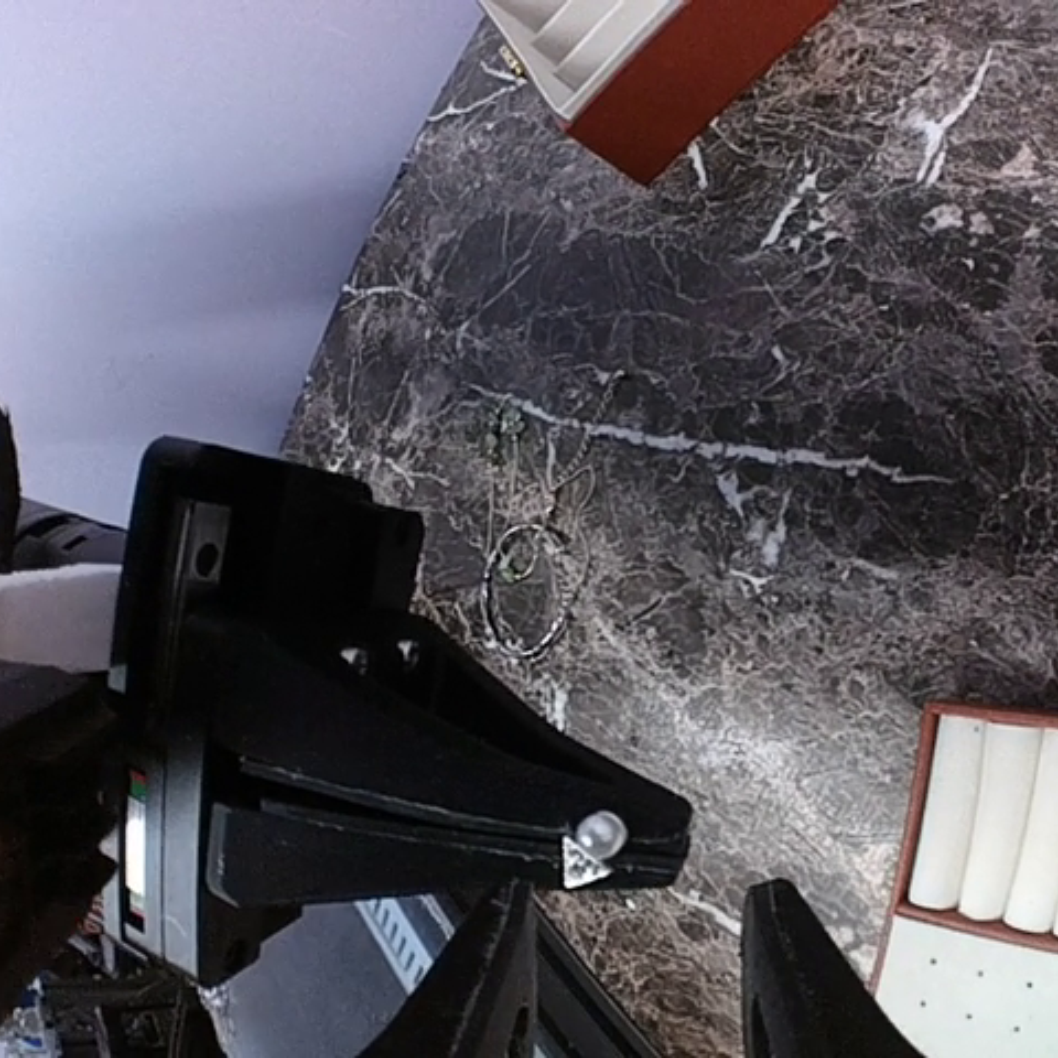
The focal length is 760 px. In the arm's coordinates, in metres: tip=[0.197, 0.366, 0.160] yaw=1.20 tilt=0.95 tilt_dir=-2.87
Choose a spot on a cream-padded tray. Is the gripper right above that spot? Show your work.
Cream-padded tray: pixel (571, 45)
Spot straight below the gripper: (943, 809)
Error right in the image ≈ -0.150 m
Error up in the image ≈ 0.398 m
Image right, in the arm's axes = (cos(yaw), sin(yaw)) = (cos(1.20), sin(1.20)) = (0.362, 0.932)
Image up, in the arm's axes = (-sin(yaw), cos(yaw)) = (-0.932, 0.362)
Move = error right · image right + error up · image up = -0.150 · (0.362, 0.932) + 0.398 · (-0.932, 0.362) = (-0.425, 0.004) m
Goal = tip + move = (0.197, 0.366) + (-0.425, 0.004) = (-0.228, 0.370) m
Distance to move = √((-0.425)² + 0.004²) = 0.425 m
Lined up (within 0.02 m)? 0.425 ≥ 0.02, so no
